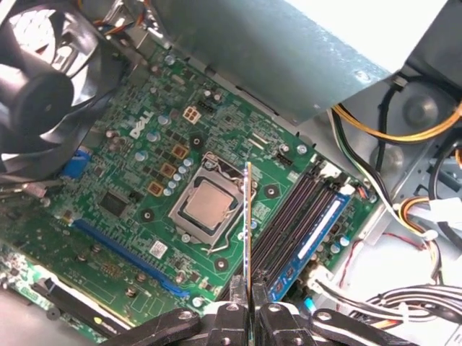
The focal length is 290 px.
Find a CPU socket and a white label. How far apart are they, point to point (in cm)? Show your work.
CPU socket: at (207, 208), depth: about 23.6 cm
White label: at (140, 125), depth: about 23.9 cm
Offset in the image plane: about 8.9 cm
Depth offset = 23.9 - 23.6 = 0.3 cm
Distance = sqrt(offset in the image plane^2 + depth offset^2) = sqrt(8.9^2 + 0.3^2) = 8.9 cm
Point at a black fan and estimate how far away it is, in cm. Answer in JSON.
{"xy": [52, 102], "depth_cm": 14.2}
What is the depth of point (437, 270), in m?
0.206
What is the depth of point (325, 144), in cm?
24.9
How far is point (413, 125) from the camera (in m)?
0.249
